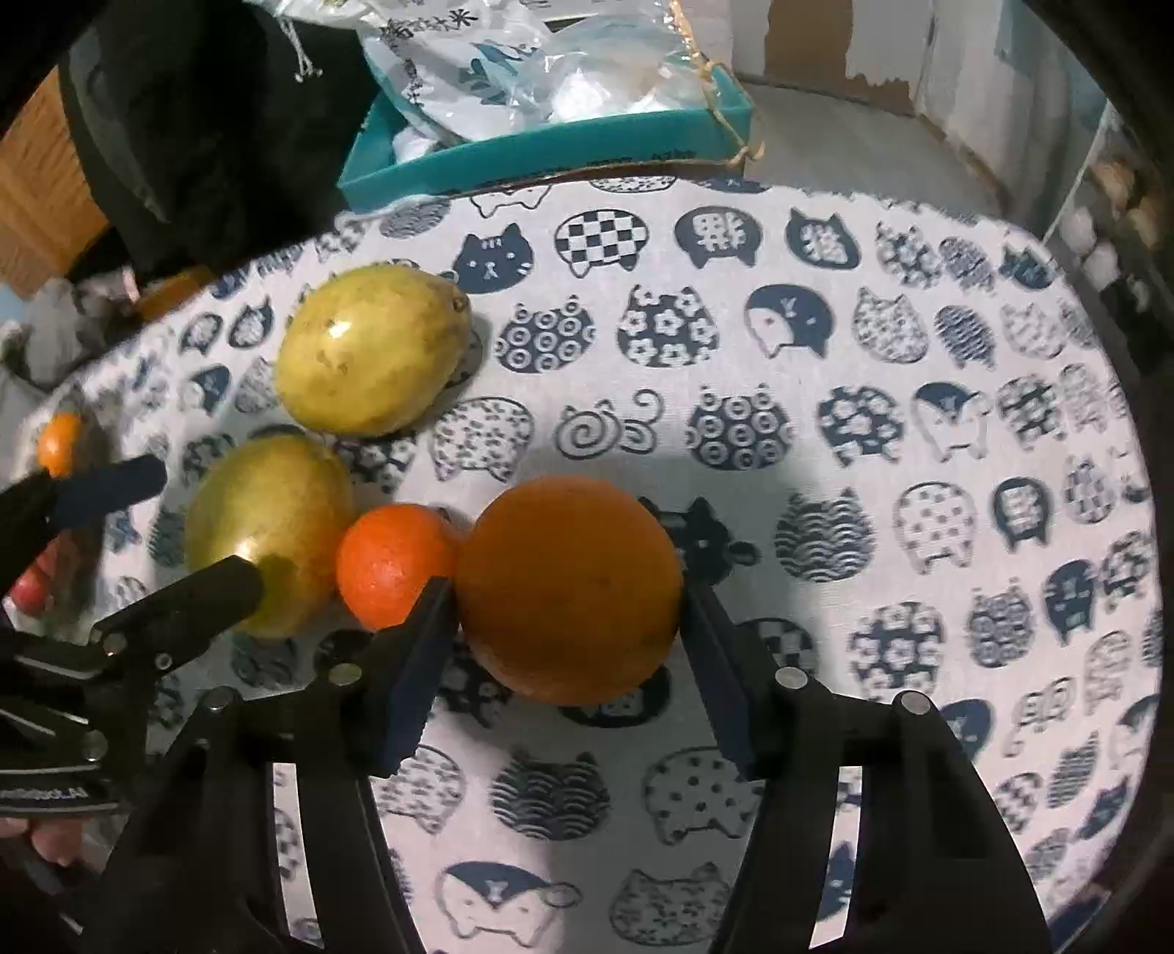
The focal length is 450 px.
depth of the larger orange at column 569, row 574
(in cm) 10.2
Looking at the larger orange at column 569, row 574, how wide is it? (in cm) 5.7
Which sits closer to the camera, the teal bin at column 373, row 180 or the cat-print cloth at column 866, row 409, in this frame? cat-print cloth
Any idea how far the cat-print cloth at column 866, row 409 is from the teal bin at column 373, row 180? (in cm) 37.5
